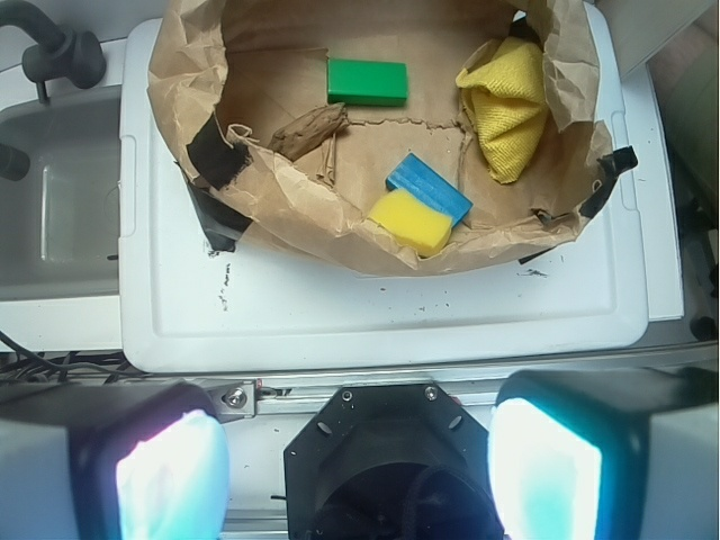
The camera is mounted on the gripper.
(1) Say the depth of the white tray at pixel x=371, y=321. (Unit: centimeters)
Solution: Its depth is about 28.2 cm.
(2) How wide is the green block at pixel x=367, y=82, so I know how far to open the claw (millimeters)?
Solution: Approximately 33 mm.
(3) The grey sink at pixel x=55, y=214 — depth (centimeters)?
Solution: That's 30.3 cm.
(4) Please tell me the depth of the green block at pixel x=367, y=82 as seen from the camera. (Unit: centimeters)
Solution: Depth: 27.7 cm.
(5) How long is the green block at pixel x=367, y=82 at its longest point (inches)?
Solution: Around 2.4 in, longest side.
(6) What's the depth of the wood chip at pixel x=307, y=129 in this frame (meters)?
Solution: It's roughly 0.274 m from the lens.
